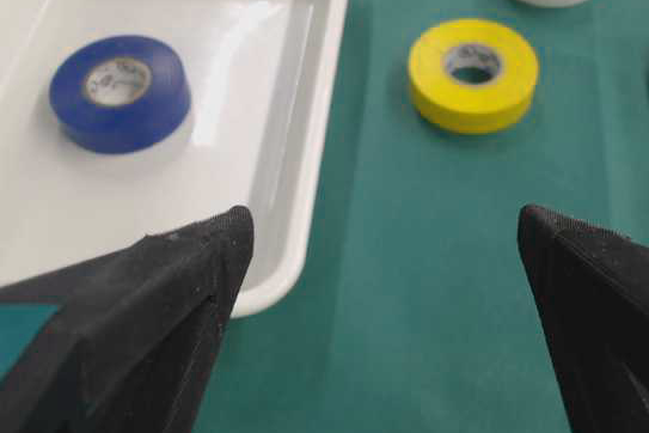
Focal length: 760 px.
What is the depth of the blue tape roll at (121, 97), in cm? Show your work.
Real span ≈ 7.2 cm
Edges: (57, 115), (183, 74)
Span in the image = √((183 − 57)² + (115 − 74)²) = 133 px
Depth = focal length × real span / span in the image = 760 × 7.2 / 133 = 41.1 cm
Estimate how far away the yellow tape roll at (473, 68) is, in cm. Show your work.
Real span ≈ 7.2 cm
Edges: (410, 76), (537, 76)
Span in the image = 537 − 410 = 127 px
Depth = focal length × real span / span in the image = 760 × 7.2 / 127 = 43.1 cm
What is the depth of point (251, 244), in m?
0.167
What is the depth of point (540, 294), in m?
0.145
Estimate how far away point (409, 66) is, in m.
0.441
